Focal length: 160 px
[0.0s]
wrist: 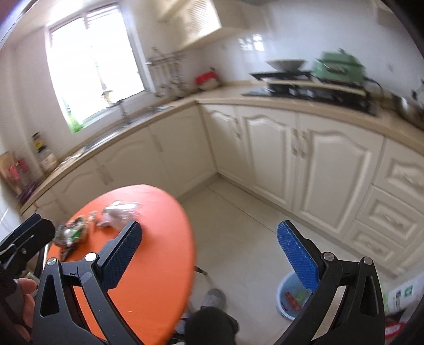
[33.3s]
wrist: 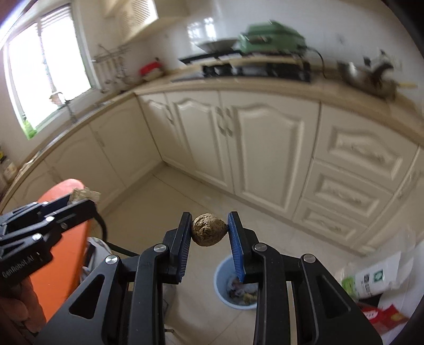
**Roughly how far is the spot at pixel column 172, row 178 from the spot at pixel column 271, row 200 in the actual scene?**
85.4 cm

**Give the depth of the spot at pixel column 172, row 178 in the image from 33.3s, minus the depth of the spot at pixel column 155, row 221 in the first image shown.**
101.7 cm

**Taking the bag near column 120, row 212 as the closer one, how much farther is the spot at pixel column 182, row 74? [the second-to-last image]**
113.8 cm

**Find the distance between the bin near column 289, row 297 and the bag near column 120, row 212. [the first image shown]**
80.8 cm

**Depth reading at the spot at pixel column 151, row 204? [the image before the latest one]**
41.4 cm

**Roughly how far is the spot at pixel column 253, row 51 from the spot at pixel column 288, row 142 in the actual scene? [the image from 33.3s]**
38.2 cm

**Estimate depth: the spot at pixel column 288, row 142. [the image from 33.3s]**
55.0 cm

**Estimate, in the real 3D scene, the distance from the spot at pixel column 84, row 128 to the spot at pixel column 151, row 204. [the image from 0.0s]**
131.2 cm

